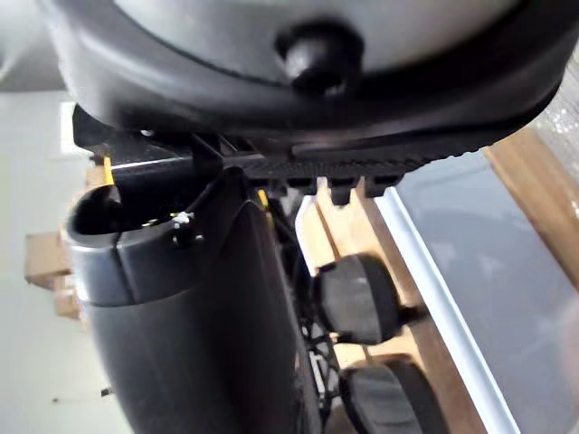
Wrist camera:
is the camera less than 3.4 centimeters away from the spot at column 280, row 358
No

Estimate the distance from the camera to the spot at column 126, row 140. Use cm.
Approximately 6.0 centimeters

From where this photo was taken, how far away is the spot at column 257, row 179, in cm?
Approximately 8.1 centimeters

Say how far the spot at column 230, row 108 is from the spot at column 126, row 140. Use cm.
Approximately 2.7 centimeters

